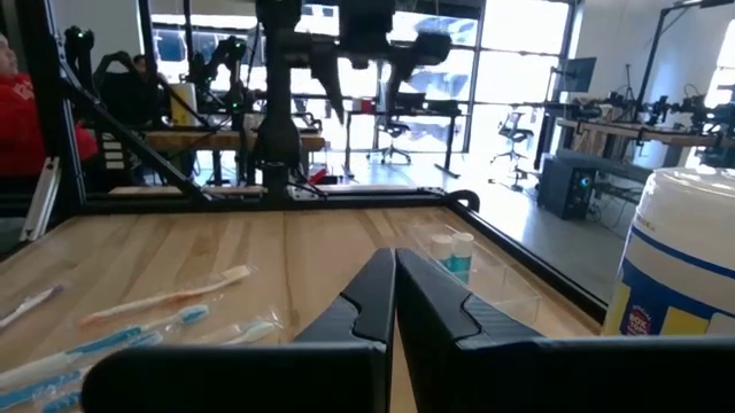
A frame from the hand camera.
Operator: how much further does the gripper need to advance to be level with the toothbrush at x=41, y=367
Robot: 14.6 centimetres
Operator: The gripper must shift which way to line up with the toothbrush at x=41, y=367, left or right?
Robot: Left
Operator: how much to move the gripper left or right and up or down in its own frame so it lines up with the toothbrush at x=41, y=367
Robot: Left by 28.5 centimetres, then down by 18.5 centimetres
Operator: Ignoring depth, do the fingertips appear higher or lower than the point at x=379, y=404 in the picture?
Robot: Higher
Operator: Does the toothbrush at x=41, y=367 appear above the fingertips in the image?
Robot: No
